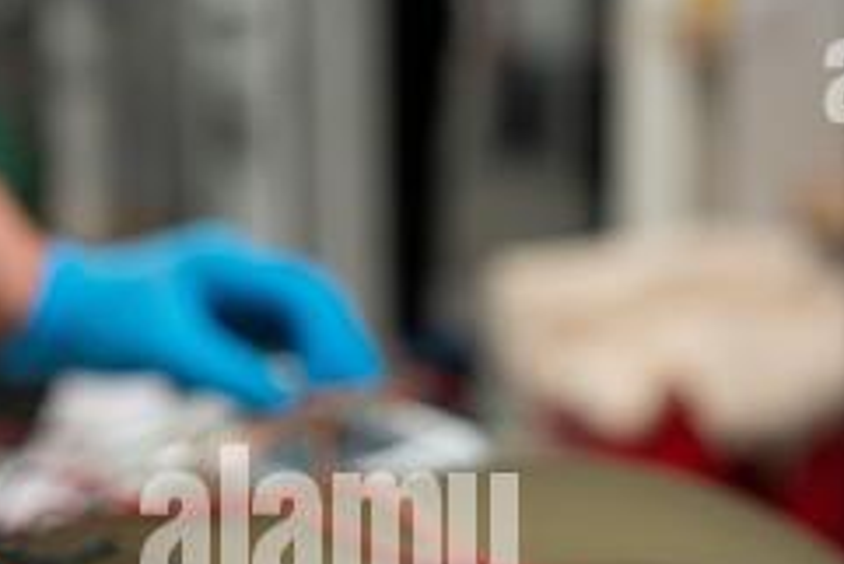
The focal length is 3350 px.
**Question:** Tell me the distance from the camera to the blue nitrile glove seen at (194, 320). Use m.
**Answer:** 1.48

